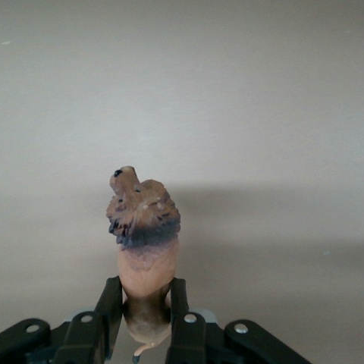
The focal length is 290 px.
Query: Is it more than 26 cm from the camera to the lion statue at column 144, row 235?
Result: No.
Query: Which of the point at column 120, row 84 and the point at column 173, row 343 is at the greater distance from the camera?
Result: The point at column 120, row 84.
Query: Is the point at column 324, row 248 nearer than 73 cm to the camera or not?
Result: Yes.
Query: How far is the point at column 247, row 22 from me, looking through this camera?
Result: 29.1 cm.
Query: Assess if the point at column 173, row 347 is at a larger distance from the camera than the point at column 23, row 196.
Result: No.
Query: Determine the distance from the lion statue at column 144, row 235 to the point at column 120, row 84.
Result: 21.0 cm.
